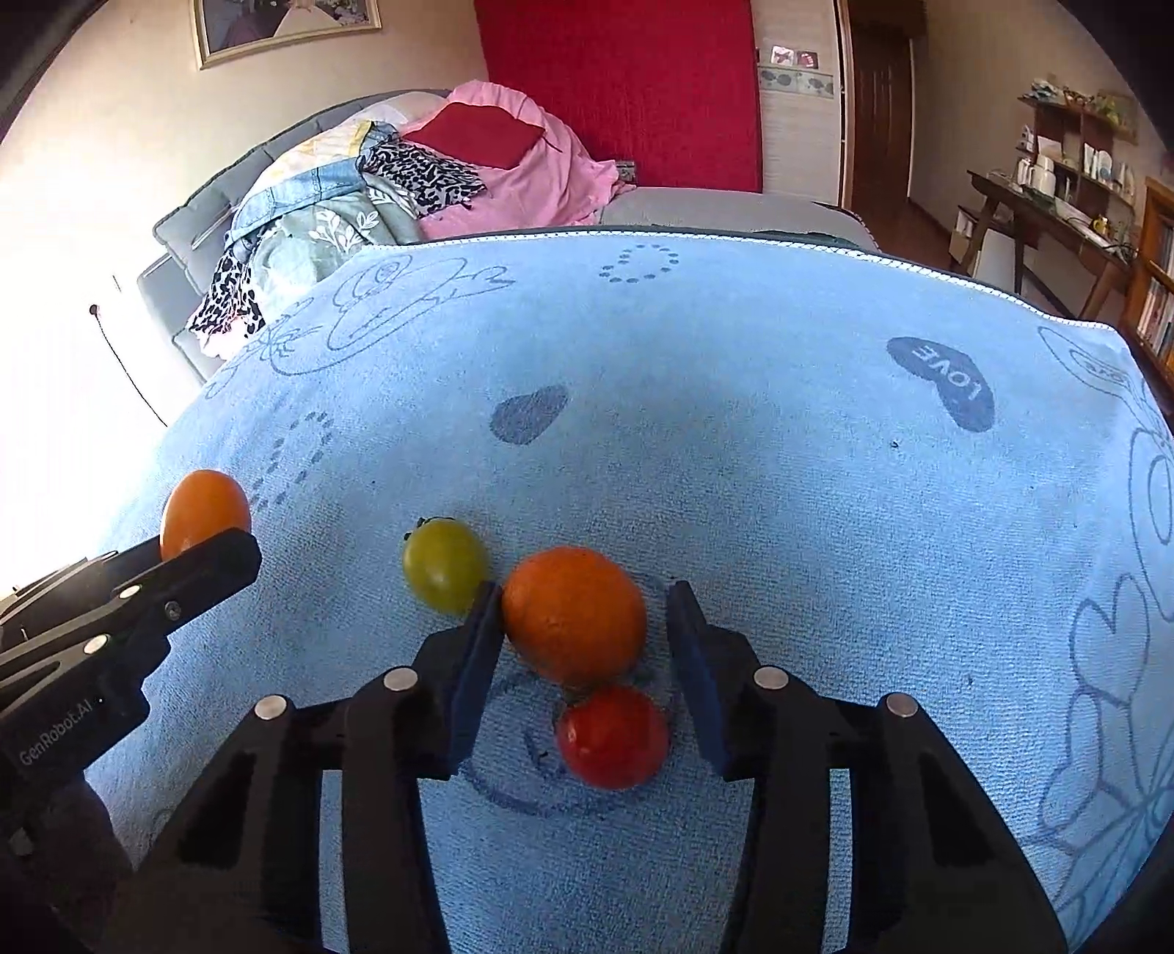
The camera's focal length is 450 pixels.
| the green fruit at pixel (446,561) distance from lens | 13 centimetres |
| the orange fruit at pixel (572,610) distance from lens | 10 centimetres |
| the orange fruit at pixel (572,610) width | 4 centimetres |
